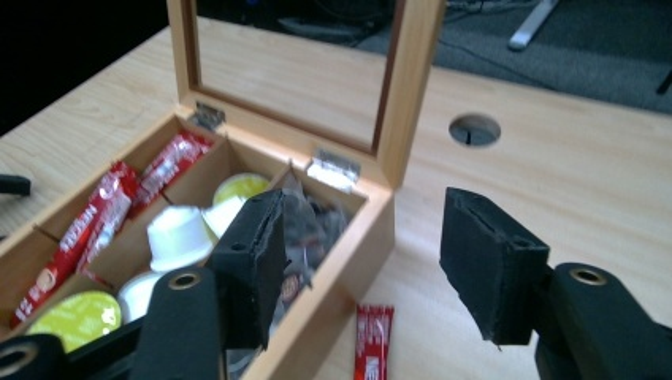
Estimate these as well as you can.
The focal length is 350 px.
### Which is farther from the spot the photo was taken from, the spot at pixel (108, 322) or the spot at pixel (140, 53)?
the spot at pixel (140, 53)

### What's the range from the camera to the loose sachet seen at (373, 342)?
9.0 inches

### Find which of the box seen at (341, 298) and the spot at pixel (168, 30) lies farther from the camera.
the spot at pixel (168, 30)

